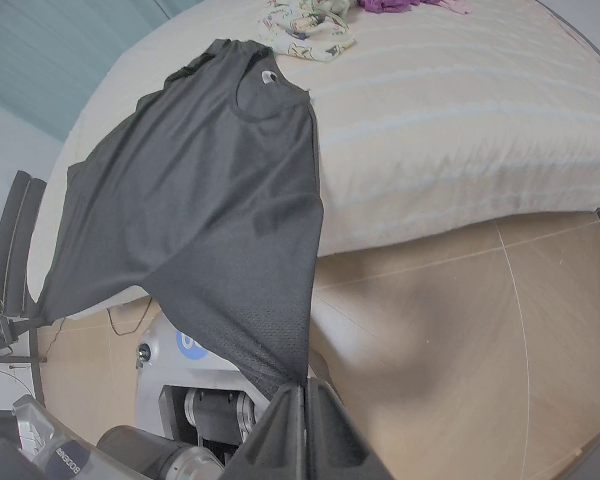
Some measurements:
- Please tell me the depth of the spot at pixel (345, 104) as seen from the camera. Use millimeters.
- 234 mm.
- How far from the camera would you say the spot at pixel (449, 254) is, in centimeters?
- 54.4 cm.
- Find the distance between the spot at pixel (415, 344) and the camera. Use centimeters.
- 49.0 cm.
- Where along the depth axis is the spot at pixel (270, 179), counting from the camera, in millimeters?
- 215 mm.
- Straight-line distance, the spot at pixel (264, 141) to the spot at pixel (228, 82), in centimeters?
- 17.0 cm.
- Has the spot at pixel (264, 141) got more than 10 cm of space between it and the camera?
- Yes.
